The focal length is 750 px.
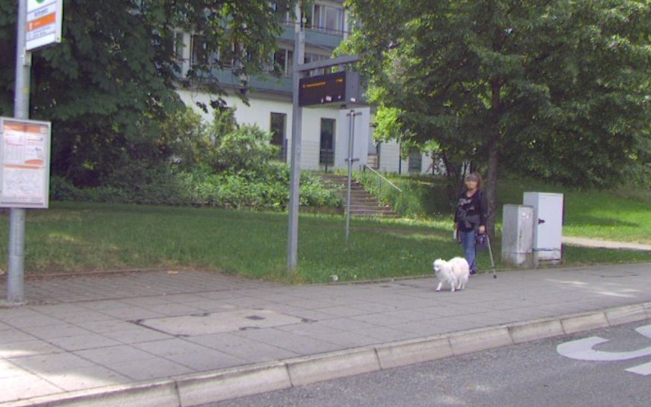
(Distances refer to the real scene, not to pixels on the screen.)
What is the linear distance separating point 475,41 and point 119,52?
22.4 feet

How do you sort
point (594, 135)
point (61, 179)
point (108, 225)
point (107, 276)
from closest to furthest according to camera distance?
point (107, 276) < point (108, 225) < point (594, 135) < point (61, 179)

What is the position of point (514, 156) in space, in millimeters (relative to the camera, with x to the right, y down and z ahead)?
(3876, -939, 16352)

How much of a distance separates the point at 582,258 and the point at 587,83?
11.4 ft

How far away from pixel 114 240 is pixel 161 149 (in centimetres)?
1586

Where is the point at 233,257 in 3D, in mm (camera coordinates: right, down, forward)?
(-1411, 789, 11290)

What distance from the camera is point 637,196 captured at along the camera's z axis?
107 ft

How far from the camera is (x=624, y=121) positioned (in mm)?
14902

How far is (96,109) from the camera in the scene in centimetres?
1260

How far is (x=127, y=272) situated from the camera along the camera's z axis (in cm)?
1018

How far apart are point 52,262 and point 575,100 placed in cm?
1020

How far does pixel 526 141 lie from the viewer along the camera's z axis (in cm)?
1615

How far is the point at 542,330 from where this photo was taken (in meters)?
8.06

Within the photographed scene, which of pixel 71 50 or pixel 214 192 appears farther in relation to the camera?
pixel 214 192

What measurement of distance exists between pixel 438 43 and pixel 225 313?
1088 centimetres

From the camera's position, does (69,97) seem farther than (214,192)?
No

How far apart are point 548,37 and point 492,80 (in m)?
3.09

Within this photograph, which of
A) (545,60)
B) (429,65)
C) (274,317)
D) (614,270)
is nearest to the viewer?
(274,317)

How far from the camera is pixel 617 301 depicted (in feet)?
31.4

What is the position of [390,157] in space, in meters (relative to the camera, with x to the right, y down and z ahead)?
(4.11, -2.92, 50.61)

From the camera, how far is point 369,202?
30022 mm

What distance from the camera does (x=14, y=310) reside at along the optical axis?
6.91 meters

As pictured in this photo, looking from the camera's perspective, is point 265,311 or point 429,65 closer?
point 265,311
